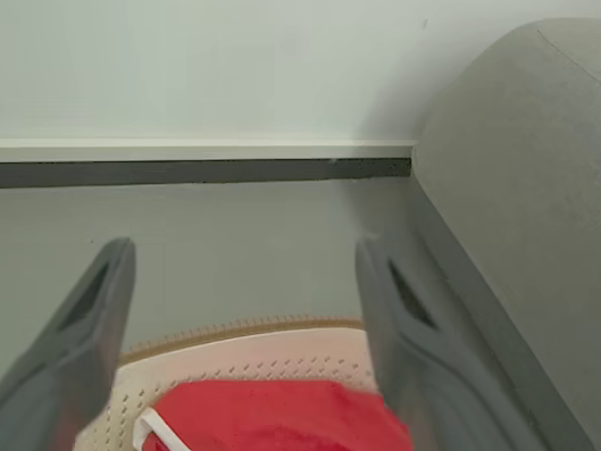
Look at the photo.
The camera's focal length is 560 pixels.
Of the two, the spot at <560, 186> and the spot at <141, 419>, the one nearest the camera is the spot at <141, 419>.
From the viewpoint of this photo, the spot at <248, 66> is 64 centimetres away.
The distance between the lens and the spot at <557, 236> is 55 centimetres.
